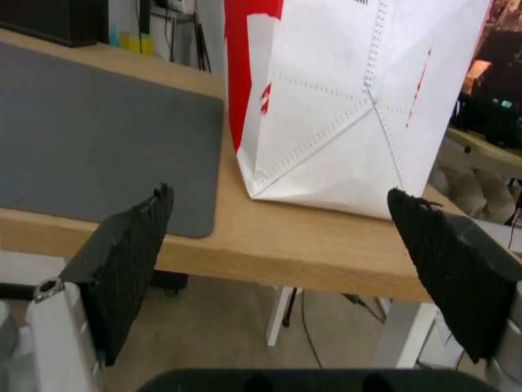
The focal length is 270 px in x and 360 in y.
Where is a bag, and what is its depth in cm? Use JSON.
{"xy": [337, 109], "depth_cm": 24.5}
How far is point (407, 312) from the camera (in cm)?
37.0
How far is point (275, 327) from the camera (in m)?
1.070
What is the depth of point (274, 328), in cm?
107.0
